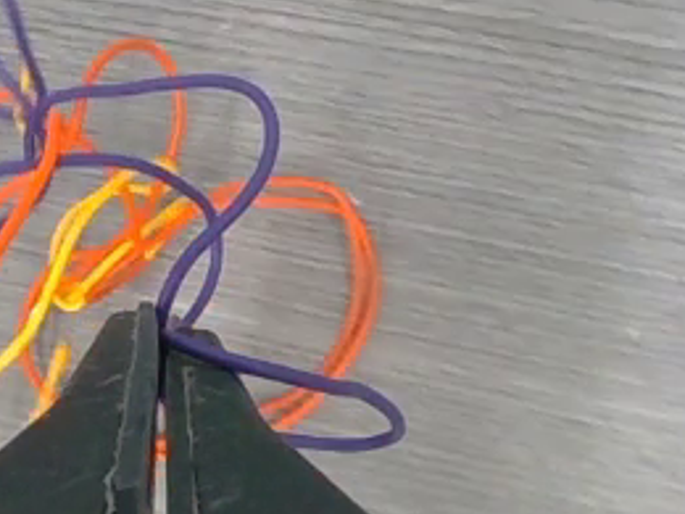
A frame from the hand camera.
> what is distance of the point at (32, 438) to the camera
~100 millimeters.
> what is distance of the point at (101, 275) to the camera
~272 millimeters.
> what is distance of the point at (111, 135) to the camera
~277 millimeters.
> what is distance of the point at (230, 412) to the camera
~110 millimeters.
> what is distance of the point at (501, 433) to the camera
~272 millimeters.
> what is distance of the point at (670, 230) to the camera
~274 millimeters.
